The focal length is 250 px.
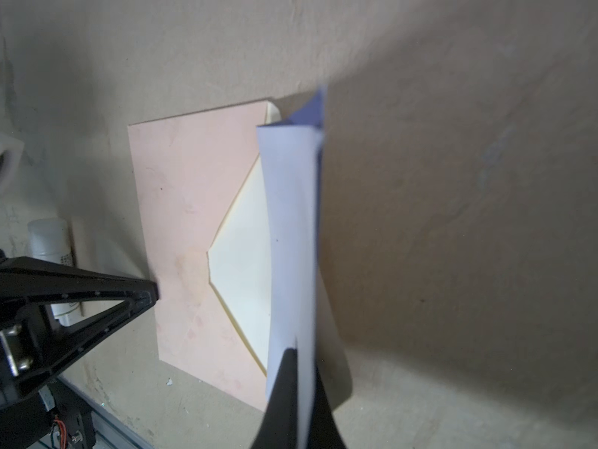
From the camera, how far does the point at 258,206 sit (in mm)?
126

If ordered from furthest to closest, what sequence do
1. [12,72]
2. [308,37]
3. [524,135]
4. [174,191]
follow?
[12,72]
[174,191]
[308,37]
[524,135]

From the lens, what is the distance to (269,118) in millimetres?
114

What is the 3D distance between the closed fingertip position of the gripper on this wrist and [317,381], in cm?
2.2

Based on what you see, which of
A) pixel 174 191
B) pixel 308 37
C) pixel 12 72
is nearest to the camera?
pixel 308 37

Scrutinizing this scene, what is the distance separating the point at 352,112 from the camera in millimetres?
97

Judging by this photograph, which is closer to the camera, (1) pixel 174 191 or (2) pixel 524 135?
(2) pixel 524 135

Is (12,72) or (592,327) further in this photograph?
(12,72)

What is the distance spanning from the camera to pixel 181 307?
0.568 feet

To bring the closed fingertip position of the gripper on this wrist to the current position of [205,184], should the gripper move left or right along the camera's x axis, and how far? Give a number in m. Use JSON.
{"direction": "left", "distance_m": 0.051}

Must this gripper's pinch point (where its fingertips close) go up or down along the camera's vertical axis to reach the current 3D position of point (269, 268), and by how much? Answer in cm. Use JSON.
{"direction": "up", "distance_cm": 2.8}

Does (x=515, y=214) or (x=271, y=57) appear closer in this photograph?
(x=515, y=214)

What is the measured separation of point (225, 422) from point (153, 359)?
78 mm

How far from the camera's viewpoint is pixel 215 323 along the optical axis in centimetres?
15.9

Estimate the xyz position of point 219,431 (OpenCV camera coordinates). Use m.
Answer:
(-0.056, 0.138, 0.180)

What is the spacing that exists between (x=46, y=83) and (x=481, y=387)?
0.34m

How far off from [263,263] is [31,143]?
275mm

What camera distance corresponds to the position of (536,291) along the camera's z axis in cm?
8.2

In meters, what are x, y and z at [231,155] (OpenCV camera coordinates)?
(-0.034, -0.033, 0.128)

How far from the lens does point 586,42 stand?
0.217ft

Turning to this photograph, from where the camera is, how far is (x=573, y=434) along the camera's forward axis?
0.278ft

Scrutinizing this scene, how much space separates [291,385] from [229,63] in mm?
127

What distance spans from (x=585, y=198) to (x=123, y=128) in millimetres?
226

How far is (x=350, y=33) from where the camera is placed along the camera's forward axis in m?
0.09

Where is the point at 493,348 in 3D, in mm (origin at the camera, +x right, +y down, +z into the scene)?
(69, 41, 91)

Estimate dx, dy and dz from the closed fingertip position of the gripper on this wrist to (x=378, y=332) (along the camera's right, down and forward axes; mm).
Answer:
(36, -6, 15)

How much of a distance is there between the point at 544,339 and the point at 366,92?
3.89 inches
